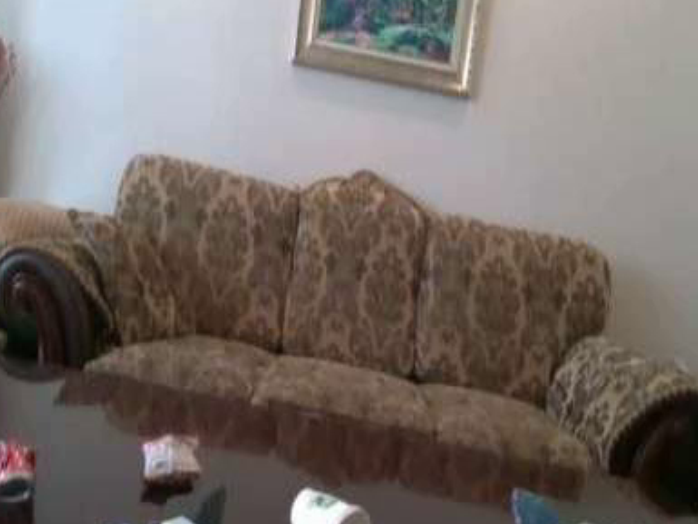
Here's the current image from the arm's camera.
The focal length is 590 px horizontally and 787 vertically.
[request] Checking: how far is the point at (595,383) from my camera right now? In feet, please. Leave out the unit.
[reply] 6.6
[request] what is distance of the point at (666,341) to the camera
In feet, please. Leave out the unit.
[reply] 8.9
[request] How far do you reckon the point at (666,341) is from the point at (149,69)? In feet, please. Leave out the unit.
[reply] 8.4
[request] How far is the point at (481,178) from the point at (78,13)? In feet, please. Leave out the unit.
[reply] 6.3
[request] How far is the point at (595,383) located from the point at (620,93)? In feet, please. Leave out the unit.
[reply] 3.9
[request] What depth does the camera see the point at (481,178) at? In feet, please. Leave out the unit.
[reply] 8.9
